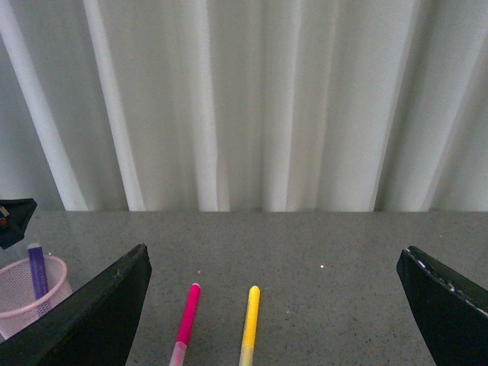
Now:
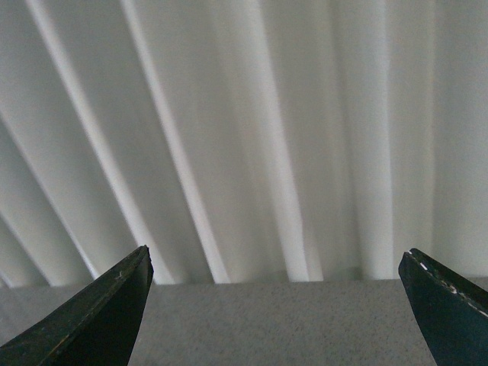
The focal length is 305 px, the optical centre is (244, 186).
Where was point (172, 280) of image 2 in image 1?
[85, 206]
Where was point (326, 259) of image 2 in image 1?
[234, 193]
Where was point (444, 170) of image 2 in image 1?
[331, 124]
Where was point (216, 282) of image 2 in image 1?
[131, 209]
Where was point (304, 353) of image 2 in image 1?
[208, 258]
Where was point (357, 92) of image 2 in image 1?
[274, 45]
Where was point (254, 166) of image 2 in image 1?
[179, 101]
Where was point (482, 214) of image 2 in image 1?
[352, 161]
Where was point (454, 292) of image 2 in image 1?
on the gripper
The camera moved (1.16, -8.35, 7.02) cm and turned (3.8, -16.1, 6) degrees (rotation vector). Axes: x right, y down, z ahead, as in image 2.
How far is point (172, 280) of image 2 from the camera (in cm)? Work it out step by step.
Same point in image 1: (85, 206)
Lens distortion: small
Without the rotation = (85, 206) rotated by (-3.8, 16.1, -6) degrees = (185, 235)
Shift in y = 235 - 280 = -45 px
Pixels from centre = 235 - 186 = 49 px
Depth = (focal length * move down - pixels from centre * move ahead) / shift = (305 * (-8.35) - 49 * 7.02) / (-45) = (-2546.75 - 343.98) / (-45) = -2890.73 / (-45) = 64.2 cm
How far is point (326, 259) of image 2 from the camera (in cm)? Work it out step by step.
Same point in image 1: (234, 193)
Lens distortion: small
Without the rotation = (234, 193) rotated by (-3.8, 16.1, -6) degrees = (323, 210)
Shift in y = 210 - 259 = -49 px
Pixels from centre = 210 - 186 = 24 px
Depth = (focal length * move down - pixels from centre * move ahead) / shift = (305 * (-8.35) - 24 * 7.02) / (-49) = (-2546.75 - 168.48) / (-49) = -2715.23 / (-49) = 55.4 cm
